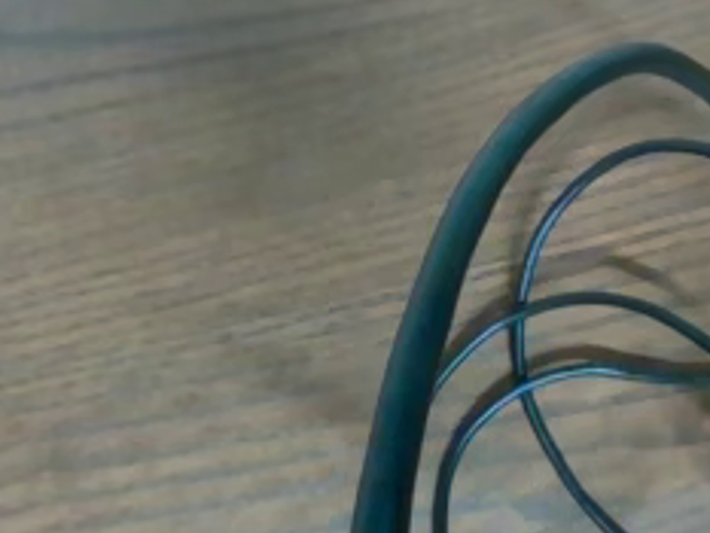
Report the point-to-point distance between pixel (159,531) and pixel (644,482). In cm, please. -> Straight line: 16.7 centimeters.
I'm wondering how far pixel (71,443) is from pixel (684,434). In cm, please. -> approx 21.3 centimeters
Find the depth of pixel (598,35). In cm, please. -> Around 37.7 centimeters.
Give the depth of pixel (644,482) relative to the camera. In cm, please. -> About 34.0 centimeters.
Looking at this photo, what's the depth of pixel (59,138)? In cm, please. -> I'd estimate 36.6 centimeters.
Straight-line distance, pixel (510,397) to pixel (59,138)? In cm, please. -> Estimated: 18.9 centimeters.
